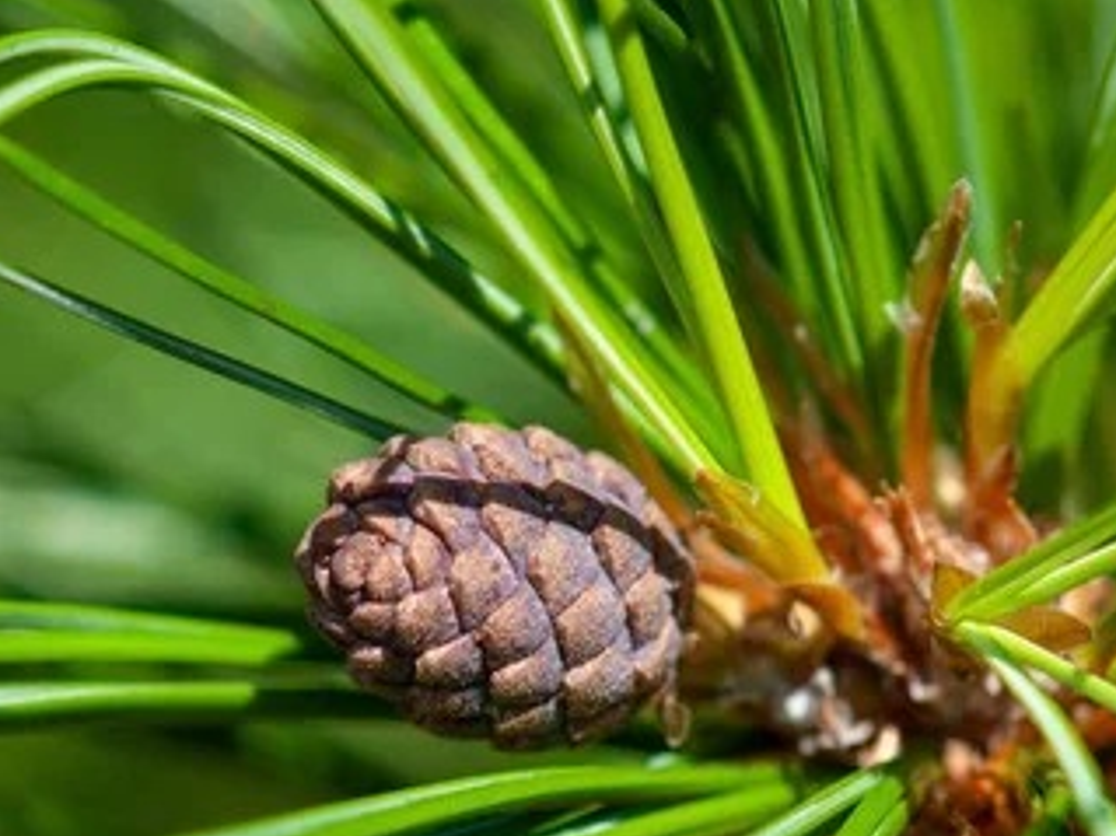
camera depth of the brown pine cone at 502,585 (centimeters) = 16.3
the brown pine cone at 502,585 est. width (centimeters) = 1.6
